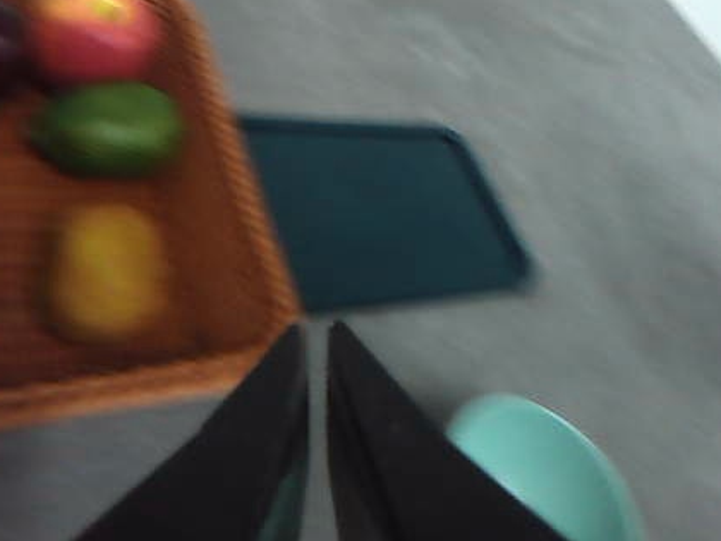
To get the green fruit at [110, 127] to the red apple at [96, 28], which way does it have to go in the frame: down or up? up
Which direction must the red apple at [96, 28] be moved, horizontally, to be centred in the photograph? right
Does the gripper move toward the green fruit at [110, 127] when it travels right? (Y/N) N
